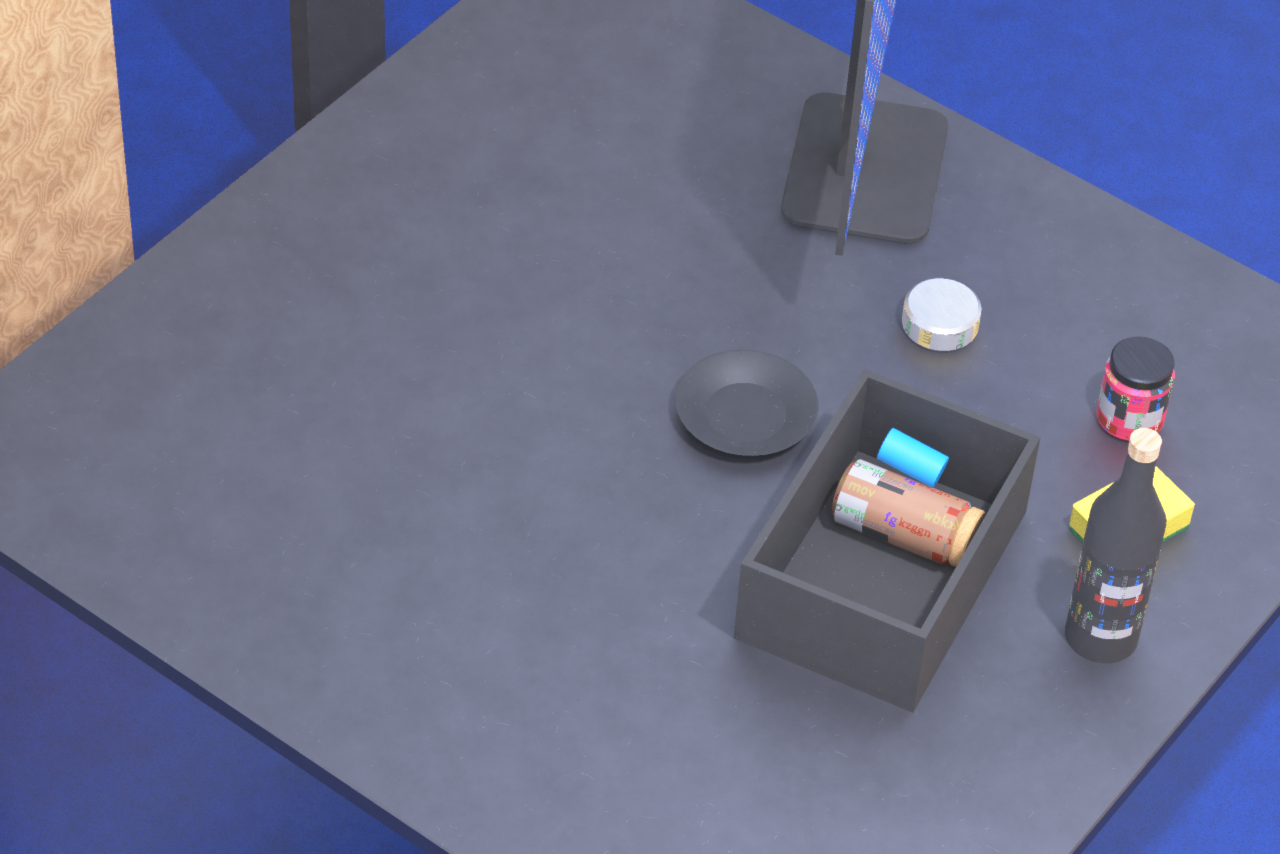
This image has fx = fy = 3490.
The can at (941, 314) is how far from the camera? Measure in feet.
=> 12.5 feet
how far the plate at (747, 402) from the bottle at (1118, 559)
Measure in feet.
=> 1.7 feet
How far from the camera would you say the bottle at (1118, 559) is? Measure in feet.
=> 11.2 feet
